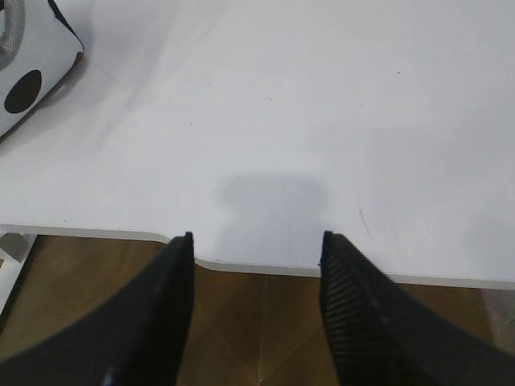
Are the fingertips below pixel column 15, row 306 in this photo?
nope
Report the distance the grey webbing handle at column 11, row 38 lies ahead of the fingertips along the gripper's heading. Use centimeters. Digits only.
26.2
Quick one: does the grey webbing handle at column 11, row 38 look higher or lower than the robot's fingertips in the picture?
higher
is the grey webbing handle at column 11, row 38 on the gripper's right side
nope
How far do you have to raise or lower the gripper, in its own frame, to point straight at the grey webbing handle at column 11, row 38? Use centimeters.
up: 4.2
